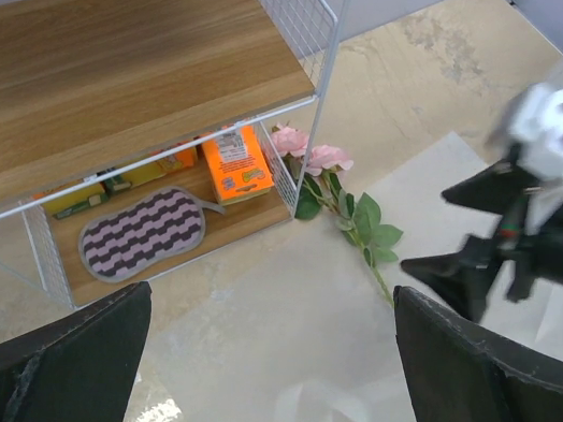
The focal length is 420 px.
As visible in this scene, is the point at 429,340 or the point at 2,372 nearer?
the point at 2,372

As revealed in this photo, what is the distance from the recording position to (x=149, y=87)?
0.345m

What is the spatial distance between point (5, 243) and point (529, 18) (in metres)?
1.011

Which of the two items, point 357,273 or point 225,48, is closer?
point 225,48

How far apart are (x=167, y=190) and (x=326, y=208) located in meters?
0.218

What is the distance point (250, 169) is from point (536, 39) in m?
0.639

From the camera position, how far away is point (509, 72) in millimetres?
741

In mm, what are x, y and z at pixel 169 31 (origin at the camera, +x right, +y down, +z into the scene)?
(-98, -156, 371)

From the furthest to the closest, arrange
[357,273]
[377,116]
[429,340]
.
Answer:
[377,116]
[357,273]
[429,340]

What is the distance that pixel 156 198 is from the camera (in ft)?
1.790

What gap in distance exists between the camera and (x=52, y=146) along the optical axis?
0.317 m

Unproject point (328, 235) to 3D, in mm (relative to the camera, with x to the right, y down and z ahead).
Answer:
(65, 34, 578)

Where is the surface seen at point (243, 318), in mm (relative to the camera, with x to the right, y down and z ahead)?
(-48, 135, 523)

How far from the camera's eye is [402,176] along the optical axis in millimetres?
629

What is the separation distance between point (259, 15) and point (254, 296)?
1.066 ft

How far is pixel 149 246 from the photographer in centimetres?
52.0

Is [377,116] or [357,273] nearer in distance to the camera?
[357,273]

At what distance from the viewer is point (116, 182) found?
538 mm

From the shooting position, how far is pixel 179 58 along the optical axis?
0.360 metres

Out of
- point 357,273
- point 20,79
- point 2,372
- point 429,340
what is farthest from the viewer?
point 357,273

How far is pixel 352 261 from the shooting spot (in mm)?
566

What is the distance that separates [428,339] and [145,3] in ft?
1.273
